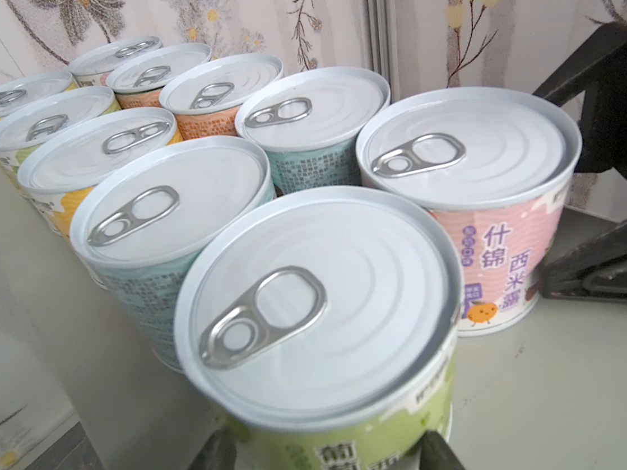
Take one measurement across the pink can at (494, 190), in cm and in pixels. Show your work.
Actual size ≈ 7.7 cm
Edge pixels: (431, 92), (539, 261)
Apparent size = √((539 - 431)² + (261 - 92)²) = 201 px
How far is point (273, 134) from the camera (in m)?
0.17
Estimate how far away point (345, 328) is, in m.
0.09
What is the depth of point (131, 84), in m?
0.25
